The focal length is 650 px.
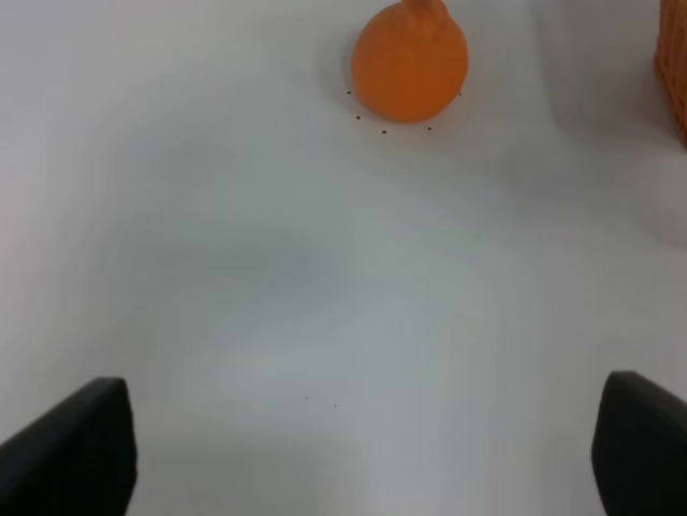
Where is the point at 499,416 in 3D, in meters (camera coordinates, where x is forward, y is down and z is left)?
(0.368, 0.087, -0.084)

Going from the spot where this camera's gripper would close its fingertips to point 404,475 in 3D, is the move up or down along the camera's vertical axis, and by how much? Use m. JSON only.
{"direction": "down", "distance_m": 0.084}

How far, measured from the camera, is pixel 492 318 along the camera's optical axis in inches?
15.70

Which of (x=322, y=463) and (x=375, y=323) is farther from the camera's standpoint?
(x=375, y=323)

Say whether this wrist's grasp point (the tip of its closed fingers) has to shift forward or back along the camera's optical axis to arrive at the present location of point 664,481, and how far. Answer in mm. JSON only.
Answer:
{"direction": "back", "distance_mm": 23}

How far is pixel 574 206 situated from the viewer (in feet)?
1.453

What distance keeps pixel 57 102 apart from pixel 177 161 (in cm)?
10.9

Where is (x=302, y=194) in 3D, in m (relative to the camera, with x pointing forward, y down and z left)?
(0.445, -0.046, 0.033)

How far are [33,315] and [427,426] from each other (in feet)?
0.797

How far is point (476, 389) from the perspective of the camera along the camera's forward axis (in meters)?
0.376

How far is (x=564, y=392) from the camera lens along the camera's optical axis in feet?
1.233

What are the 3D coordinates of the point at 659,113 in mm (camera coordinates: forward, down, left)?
(487, -110, -230)

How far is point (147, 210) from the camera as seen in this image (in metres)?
0.436

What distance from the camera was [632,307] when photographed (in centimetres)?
40.4

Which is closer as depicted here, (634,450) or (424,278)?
(634,450)

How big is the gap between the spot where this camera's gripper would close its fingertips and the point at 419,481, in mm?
244

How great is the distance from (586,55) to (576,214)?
6.17 inches

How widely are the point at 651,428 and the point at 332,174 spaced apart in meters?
0.366

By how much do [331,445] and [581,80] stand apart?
1.109 feet

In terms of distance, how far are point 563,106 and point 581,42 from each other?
0.244 feet

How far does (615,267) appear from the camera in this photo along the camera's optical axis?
0.419 meters

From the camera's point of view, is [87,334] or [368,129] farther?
[368,129]

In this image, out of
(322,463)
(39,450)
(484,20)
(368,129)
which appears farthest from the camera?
(484,20)

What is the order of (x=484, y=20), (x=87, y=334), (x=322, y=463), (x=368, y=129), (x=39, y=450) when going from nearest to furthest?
(x=39, y=450)
(x=322, y=463)
(x=87, y=334)
(x=368, y=129)
(x=484, y=20)

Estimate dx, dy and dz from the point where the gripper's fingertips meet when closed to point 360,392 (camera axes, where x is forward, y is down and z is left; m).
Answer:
(0.250, 0.045, -0.002)

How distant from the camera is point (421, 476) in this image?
0.350 metres

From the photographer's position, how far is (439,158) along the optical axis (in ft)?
1.519
